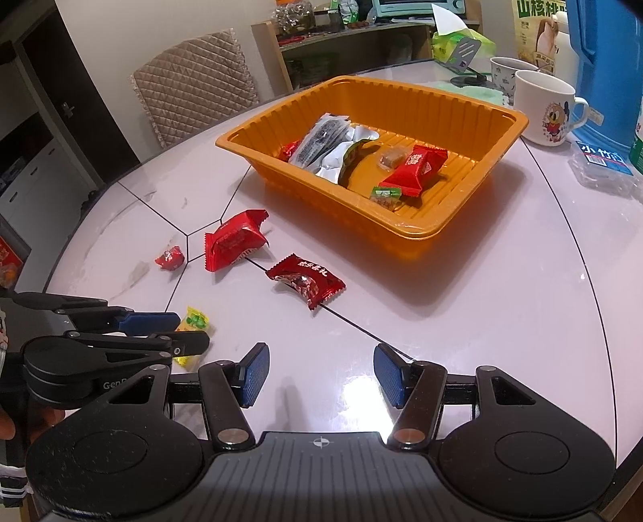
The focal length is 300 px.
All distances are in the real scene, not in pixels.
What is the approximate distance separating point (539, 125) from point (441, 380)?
357 mm

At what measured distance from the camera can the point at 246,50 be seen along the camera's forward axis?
101.6 centimetres

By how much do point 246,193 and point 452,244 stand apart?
0.238 m

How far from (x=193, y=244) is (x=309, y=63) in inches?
49.13

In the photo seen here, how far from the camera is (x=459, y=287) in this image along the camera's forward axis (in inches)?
8.14

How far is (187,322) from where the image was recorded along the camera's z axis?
22.8 cm

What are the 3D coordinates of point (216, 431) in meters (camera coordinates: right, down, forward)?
(-0.023, 0.034, 0.058)

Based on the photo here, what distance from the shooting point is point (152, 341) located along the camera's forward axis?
6.29 inches

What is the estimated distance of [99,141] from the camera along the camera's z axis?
2.102 metres

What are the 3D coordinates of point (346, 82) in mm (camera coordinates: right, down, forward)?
(34, -271, 354)

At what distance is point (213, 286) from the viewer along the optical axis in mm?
265

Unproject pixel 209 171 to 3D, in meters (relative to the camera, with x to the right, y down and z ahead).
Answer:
(-0.167, -0.158, 0.405)

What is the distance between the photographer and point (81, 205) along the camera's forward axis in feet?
7.044

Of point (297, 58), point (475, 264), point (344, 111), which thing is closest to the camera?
point (475, 264)

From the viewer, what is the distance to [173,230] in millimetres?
336

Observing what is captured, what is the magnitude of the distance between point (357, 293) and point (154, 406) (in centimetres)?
17.9

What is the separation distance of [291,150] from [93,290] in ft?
1.044

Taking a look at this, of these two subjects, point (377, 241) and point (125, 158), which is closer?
point (377, 241)

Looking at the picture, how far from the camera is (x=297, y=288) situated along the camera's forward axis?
0.743ft

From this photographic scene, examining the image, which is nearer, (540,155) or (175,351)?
(175,351)

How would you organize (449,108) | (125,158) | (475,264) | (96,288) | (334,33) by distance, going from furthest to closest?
(125,158) → (334,33) → (96,288) → (449,108) → (475,264)

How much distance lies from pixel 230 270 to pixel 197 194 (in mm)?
169

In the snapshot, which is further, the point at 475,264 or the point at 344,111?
the point at 344,111
